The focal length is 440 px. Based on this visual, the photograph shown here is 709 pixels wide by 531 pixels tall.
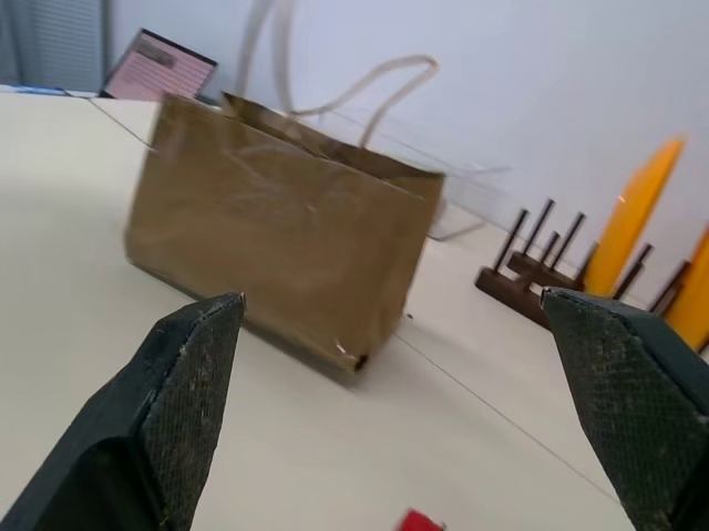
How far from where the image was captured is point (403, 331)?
1.187ft

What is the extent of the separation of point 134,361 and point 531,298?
0.441 m

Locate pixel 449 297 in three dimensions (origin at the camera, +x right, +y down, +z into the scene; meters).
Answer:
(0.100, 0.030, 0.443)

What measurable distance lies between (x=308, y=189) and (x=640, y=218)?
286 mm

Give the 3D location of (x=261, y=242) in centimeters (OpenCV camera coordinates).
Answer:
(-5.6, -1.6, 28.0)

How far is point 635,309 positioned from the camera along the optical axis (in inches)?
3.16

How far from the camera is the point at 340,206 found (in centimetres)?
25.9

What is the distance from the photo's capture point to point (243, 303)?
10.3 cm

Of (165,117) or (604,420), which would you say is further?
(165,117)

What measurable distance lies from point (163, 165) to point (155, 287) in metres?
0.088

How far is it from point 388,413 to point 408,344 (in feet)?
0.267

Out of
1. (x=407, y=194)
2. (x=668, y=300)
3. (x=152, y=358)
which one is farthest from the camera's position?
(x=668, y=300)

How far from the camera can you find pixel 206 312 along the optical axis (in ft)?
0.272

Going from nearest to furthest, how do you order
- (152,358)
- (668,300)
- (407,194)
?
(152,358) < (407,194) < (668,300)

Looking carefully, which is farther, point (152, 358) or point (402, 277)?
point (402, 277)

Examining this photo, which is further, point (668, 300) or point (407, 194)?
point (668, 300)

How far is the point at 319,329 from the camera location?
278 mm

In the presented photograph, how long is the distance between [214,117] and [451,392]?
24.5cm

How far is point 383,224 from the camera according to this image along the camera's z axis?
255 millimetres

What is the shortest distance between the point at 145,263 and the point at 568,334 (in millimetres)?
300

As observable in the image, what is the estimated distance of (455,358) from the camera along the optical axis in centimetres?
34.9

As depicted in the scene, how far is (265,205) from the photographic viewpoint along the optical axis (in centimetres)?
27.5

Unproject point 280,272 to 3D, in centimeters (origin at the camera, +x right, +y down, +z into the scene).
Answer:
(-4.4, 0.4, 28.0)
